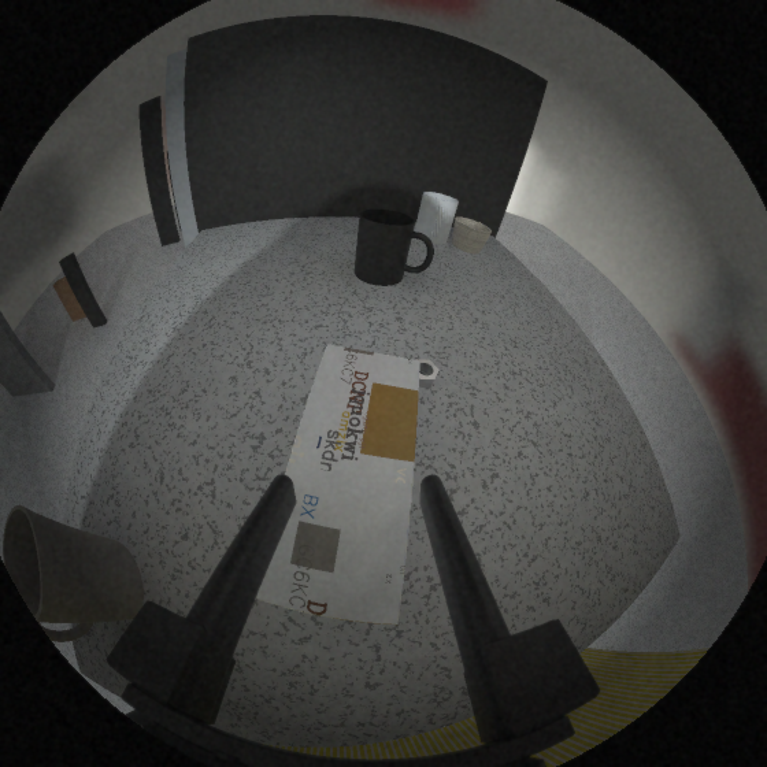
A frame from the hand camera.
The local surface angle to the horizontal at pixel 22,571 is 90°.
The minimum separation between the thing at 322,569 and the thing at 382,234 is 17.2 cm.
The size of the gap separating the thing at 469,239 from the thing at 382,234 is 19.8 cm.
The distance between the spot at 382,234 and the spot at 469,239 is 27.7 cm.
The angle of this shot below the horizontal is 53°.
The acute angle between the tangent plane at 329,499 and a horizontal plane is 0°.
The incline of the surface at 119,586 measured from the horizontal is 90°.
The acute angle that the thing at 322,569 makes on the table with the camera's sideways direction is 83°.
